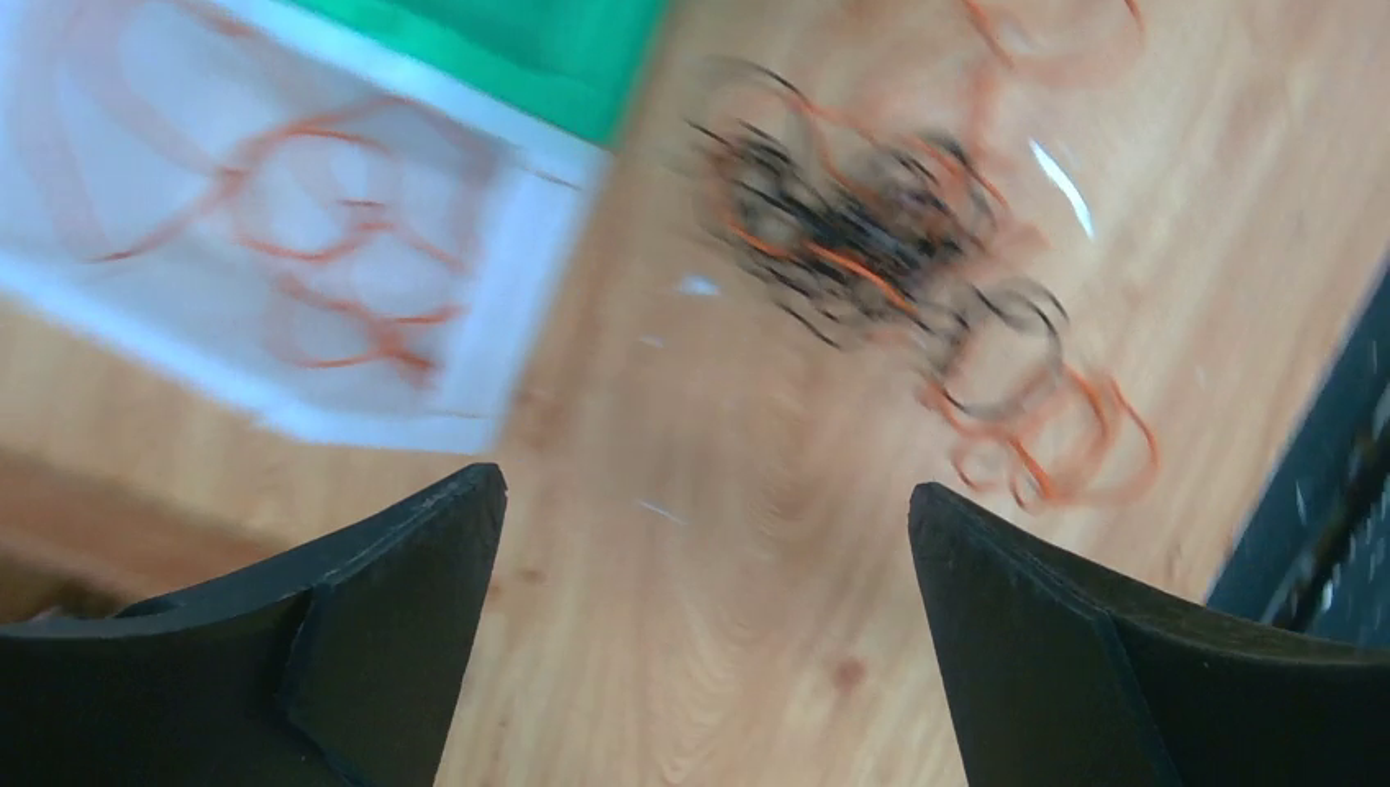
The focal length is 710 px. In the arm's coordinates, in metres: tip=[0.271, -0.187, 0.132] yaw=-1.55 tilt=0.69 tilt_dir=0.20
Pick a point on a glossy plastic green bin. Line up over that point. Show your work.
Glossy plastic green bin: at (548, 53)
Spot straight below the gripper: (758, 386)
Offset right in the picture ≈ -0.065 m
Offset up in the picture ≈ 0.109 m
Picture right, in the arm's axes = (cos(yaw), sin(yaw)) = (cos(-1.55), sin(-1.55)) = (0.021, -1.000)
Picture up, in the arm's axes = (-sin(yaw), cos(yaw)) = (1.000, 0.021)
Move = offset right · picture right + offset up · picture up = -0.065 · (0.021, -1.000) + 0.109 · (1.000, 0.021) = (0.108, 0.067) m
New position = tip + move = (0.271, -0.187) + (0.108, 0.067) = (0.379, -0.120) m
Length of the move = √(0.108² + 0.067²) = 0.127 m
Lined up before moving (within 0.02 m)? 0.127 ≥ 0.02, so no
